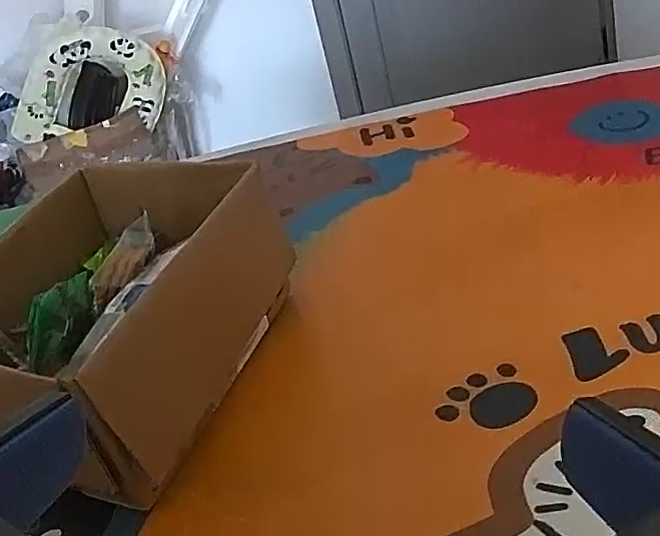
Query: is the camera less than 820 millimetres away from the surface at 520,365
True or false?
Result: True.
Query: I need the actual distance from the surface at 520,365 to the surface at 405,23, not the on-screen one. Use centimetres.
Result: 186.3 centimetres or so.
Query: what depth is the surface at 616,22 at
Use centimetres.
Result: Around 206.5 centimetres.
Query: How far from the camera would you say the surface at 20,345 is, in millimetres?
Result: I'd estimate 465 millimetres.
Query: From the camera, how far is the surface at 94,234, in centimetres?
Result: The camera is 54.1 centimetres from the surface at 94,234.
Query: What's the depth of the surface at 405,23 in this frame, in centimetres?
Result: Around 210.8 centimetres.
